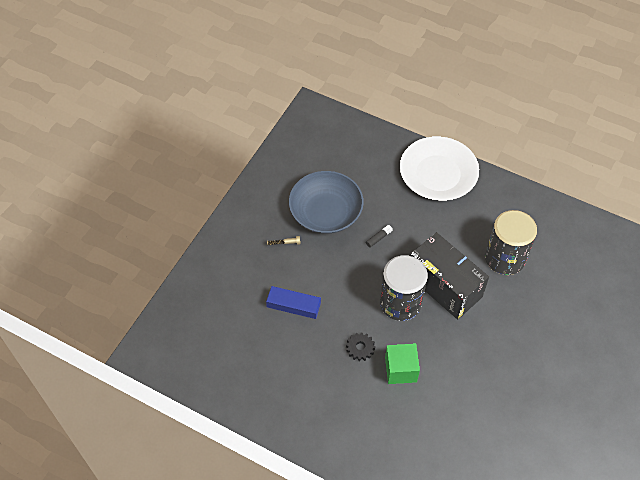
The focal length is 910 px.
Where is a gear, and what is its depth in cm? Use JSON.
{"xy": [358, 352], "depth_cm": 155.6}
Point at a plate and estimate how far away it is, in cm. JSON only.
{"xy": [439, 168], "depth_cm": 176.9}
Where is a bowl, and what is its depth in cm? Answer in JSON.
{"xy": [326, 202], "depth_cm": 172.6}
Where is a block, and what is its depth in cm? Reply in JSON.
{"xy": [293, 302], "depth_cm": 159.0}
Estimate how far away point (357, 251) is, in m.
1.674
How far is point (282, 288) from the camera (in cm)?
160.6
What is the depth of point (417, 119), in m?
3.005
